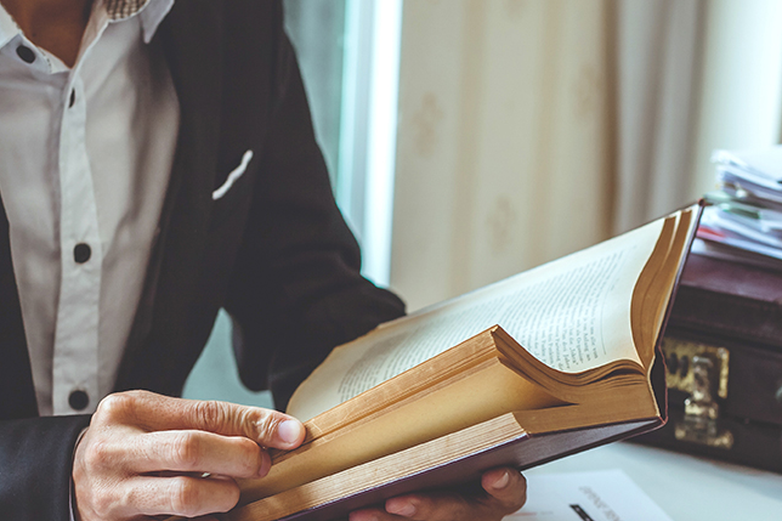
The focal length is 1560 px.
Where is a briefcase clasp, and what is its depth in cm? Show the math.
Position in the image: (700, 391)
Opposite edges: (690, 341), (710, 447)
Size in the image = sqrt((710 - 690)^2 + (447 - 341)^2) = 108 px
Actual size: about 7.4 cm
Distance = focal length * actual size / size in the image = 1560 * 7.4 / 108 = 106.9 cm
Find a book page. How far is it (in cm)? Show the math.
Position in the image: (522, 306)
Opposite edges: (293, 397), (650, 255)
Size in the image = sqrt((650 - 293)^2 + (397 - 255)^2) = 384 px
Actual size: about 21.0 cm
Distance = focal length * actual size / size in the image = 1560 * 21.0 / 384 = 85.3 cm
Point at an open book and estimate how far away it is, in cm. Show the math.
Position in the image: (480, 384)
Opposite edges: (225, 519), (695, 231)
Size in the image = sqrt((695 - 225)^2 + (519 - 231)^2) = 551 px
Actual size: about 26.2 cm
Distance = focal length * actual size / size in the image = 1560 * 26.2 / 551 = 74.2 cm
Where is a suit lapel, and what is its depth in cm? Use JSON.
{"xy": [186, 180], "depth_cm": 101.8}
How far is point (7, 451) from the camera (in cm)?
78.4
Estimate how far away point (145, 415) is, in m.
0.761
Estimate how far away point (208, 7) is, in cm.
105.1
